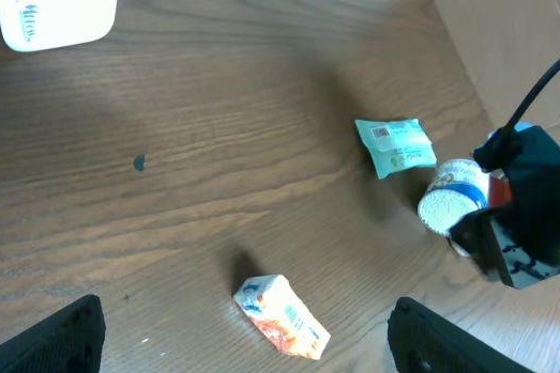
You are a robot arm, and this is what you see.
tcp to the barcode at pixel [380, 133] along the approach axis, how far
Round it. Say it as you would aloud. thirty-nine centimetres
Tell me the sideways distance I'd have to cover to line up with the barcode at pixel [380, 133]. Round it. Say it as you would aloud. eighteen centimetres right
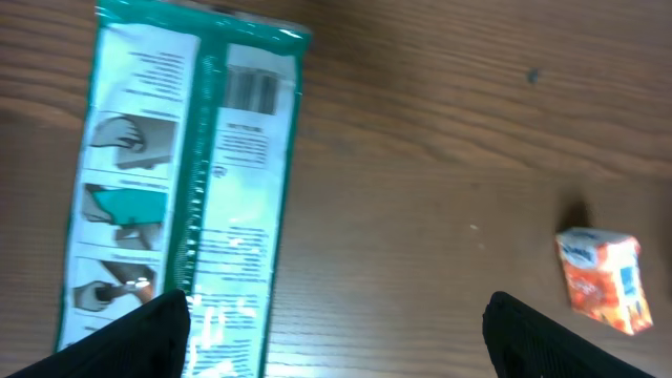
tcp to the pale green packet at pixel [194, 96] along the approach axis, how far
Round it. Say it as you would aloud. sixteen centimetres
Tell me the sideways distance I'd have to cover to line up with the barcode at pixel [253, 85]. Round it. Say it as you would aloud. six centimetres left
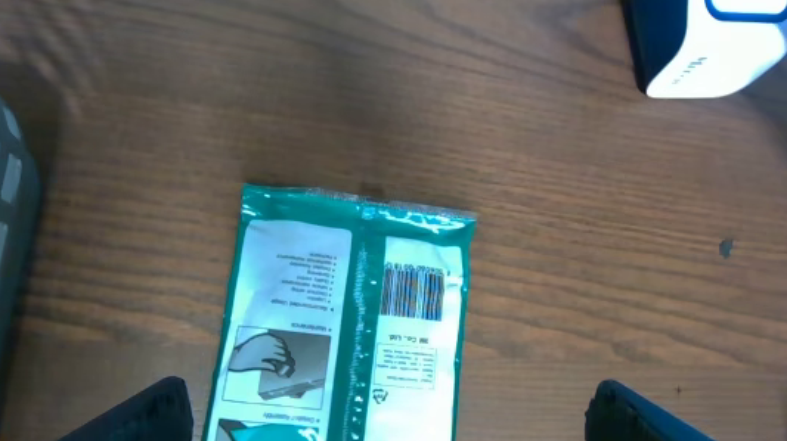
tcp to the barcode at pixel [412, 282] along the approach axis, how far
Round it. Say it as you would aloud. seventeen centimetres
